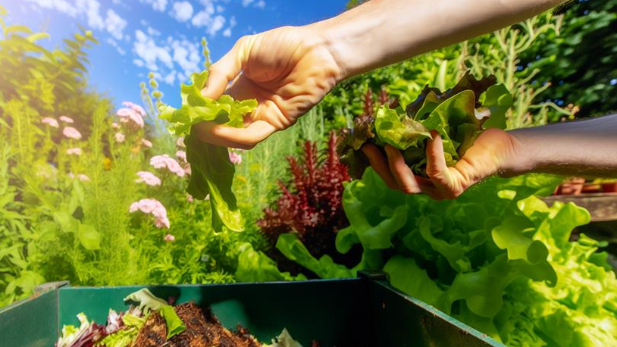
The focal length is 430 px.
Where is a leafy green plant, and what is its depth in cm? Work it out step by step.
Pixel: (208, 153)
Edge pixels: (195, 74), (222, 228)
Apparent span = sqrt((222 - 195)^2 + (228 - 74)^2) = 156 px
Actual span: about 19.0 cm
Depth = focal length * actual span / apparent span = 430 * 19.0 / 156 = 52.4 cm
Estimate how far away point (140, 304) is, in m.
0.621
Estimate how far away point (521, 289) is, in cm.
63.2
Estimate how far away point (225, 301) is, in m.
0.633
